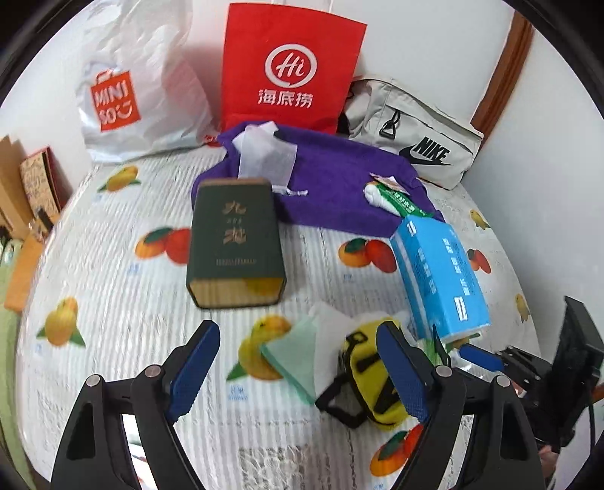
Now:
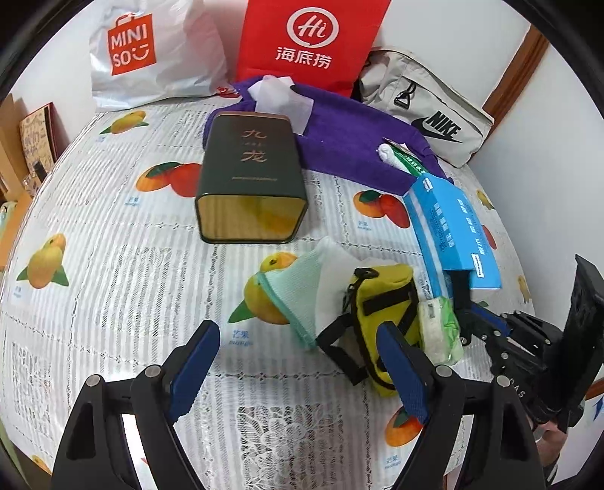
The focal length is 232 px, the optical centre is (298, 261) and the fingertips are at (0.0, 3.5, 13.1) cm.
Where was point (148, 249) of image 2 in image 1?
[153, 316]
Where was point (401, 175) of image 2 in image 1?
[387, 219]
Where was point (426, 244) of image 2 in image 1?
[411, 289]
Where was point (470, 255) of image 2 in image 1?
[453, 299]
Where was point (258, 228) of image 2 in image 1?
[248, 294]
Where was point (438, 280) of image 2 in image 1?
[422, 325]
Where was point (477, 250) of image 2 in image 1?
[461, 292]
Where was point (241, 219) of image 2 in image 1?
[231, 287]
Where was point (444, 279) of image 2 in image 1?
[428, 324]
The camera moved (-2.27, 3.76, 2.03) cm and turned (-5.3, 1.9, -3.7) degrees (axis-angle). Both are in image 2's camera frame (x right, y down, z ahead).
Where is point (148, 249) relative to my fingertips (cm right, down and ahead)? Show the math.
Match in image 1: (153, 316)
Lens distortion: too large to triangulate
Depth by eye ≈ 17.0 cm
Right of the camera ≈ -12.9 cm
Down from the camera ≈ -1.1 cm
Offset = (right, down, depth) - fingertips = (-12.9, -1.1, 17.0) - (0.0, 3.5, 13.1) = (-12.9, -4.6, 3.9) cm
Between the fingers? no
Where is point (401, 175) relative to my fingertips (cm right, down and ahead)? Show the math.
Match in image 1: (387, 219)
Lens distortion: too large to triangulate
Depth by eye ≈ 26.4 cm
Right of the camera ≈ 13.3 cm
Down from the camera ≈ -11.1 cm
Offset = (right, down, depth) - fingertips = (13.3, -11.1, 26.4) - (0.0, 3.5, 13.1) = (13.3, -14.6, 13.3) cm
Between the fingers? no
